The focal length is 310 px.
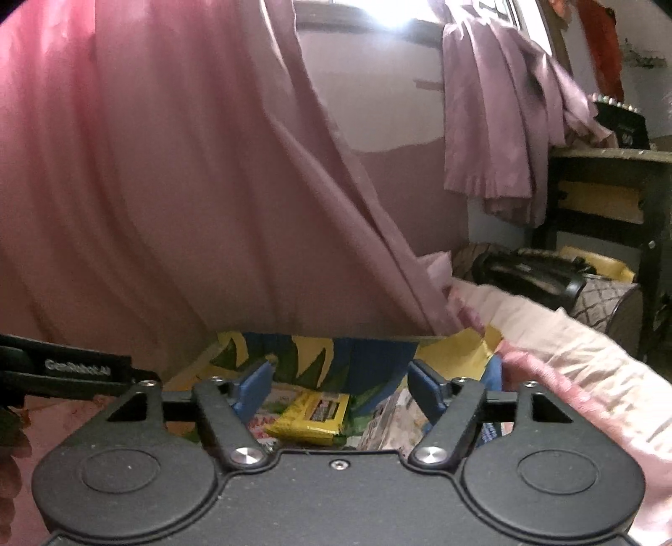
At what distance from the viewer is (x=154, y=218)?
0.328 metres

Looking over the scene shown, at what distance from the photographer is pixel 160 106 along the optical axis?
0.291 m

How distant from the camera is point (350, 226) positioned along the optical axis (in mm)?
321

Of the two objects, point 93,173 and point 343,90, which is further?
point 343,90

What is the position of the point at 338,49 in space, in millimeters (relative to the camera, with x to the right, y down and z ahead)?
(-2, -438, 449)

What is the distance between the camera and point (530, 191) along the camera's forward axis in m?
0.473

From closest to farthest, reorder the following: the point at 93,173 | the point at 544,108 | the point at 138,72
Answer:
the point at 138,72 → the point at 93,173 → the point at 544,108

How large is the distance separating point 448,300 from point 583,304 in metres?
0.183

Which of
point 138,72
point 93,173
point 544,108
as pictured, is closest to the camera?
point 138,72

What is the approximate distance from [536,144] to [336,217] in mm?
486

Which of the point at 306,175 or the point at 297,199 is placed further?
the point at 297,199

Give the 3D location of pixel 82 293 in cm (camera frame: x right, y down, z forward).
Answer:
(-36.9, 0.6, 33.9)

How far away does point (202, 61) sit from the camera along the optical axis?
0.934 ft

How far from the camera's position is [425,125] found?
53.3 cm

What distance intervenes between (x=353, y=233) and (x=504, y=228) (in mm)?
485

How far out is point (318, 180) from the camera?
307 millimetres

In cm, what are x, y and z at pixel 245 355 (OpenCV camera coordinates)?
(-12.4, 8.7, 39.3)

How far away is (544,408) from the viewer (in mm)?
73

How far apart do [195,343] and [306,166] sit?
0.289 meters

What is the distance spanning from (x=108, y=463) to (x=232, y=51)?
39.5 centimetres

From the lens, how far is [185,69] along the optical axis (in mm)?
286

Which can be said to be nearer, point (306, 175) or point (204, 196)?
point (306, 175)

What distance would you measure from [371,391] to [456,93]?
0.574 meters
